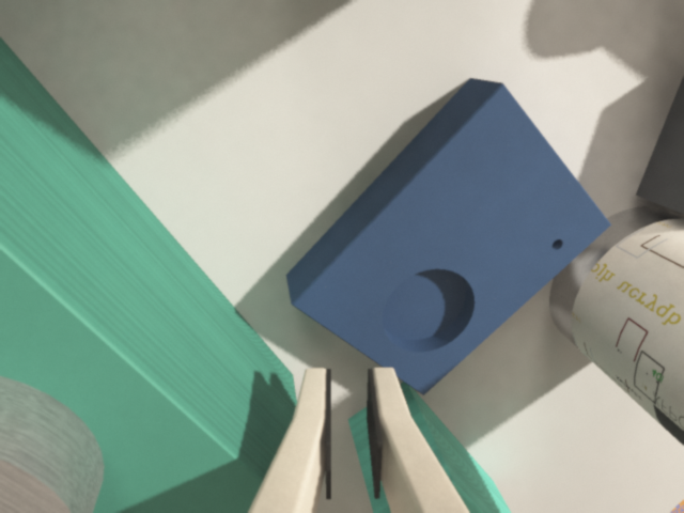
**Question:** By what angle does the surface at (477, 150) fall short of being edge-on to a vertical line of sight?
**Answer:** about 90°

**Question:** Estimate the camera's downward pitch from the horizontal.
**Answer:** about 62°

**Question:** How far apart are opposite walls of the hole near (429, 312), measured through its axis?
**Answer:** about 3 centimeters

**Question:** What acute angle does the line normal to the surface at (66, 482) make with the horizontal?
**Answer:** about 0°

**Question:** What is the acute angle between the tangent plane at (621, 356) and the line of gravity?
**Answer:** about 0°

